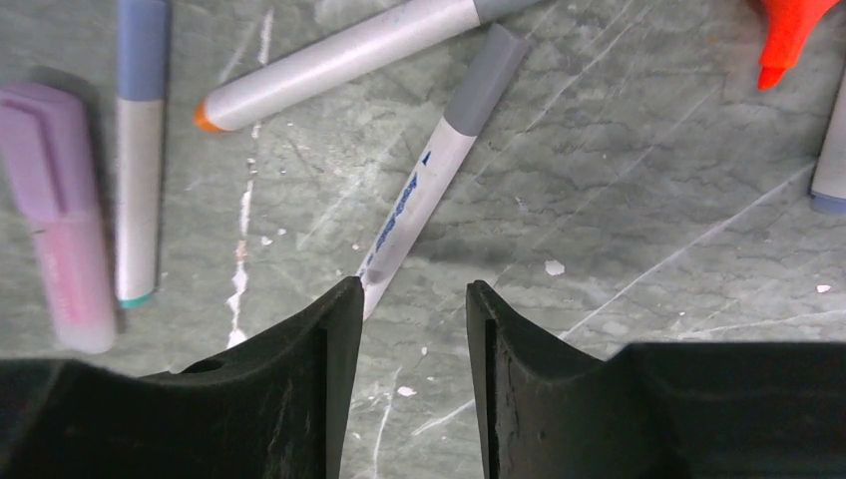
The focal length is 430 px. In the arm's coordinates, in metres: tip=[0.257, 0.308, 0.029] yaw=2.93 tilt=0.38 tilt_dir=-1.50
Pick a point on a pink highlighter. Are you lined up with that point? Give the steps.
Pink highlighter: pixel (45, 147)
Where the gripper would land: (421, 261)
Gap right in the picture ≈ -0.120 m
Gap up in the picture ≈ 0.047 m
Picture right, in the arm's axes = (cos(yaw), sin(yaw)) = (cos(2.93), sin(2.93)) = (-0.978, 0.210)
Picture up, in the arm's axes = (-sin(yaw), cos(yaw)) = (-0.210, -0.978)
Move = gap right × picture right + gap up × picture up = -0.120 × (-0.978, 0.210) + 0.047 × (-0.210, -0.978) = (0.107, -0.071) m
New position = tip + move = (0.257, 0.308) + (0.107, -0.071) = (0.364, 0.237) m
Distance to move = √(0.107² + (-0.071)²) = 0.128 m
Lined up (within 0.02 m)? 0.128 ≥ 0.02, so no
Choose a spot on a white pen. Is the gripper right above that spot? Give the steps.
White pen: pixel (495, 64)
Where the gripper would land: (421, 261)
Gap right in the picture ≈ 0.023 m
Gap up in the picture ≈ 0.071 m
Picture right, in the arm's axes = (cos(yaw), sin(yaw)) = (cos(2.93), sin(2.93)) = (-0.978, 0.210)
Picture up, in the arm's axes = (-sin(yaw), cos(yaw)) = (-0.210, -0.978)
Move = gap right × picture right + gap up × picture up = 0.023 × (-0.978, 0.210) + 0.071 × (-0.210, -0.978) = (-0.037, -0.065) m
New position = tip + move = (0.257, 0.308) + (-0.037, -0.065) = (0.220, 0.243) m
Distance to move = √((-0.037)² + (-0.065)²) = 0.075 m
Lined up (within 0.02 m)? 0.075 ≥ 0.02, so no
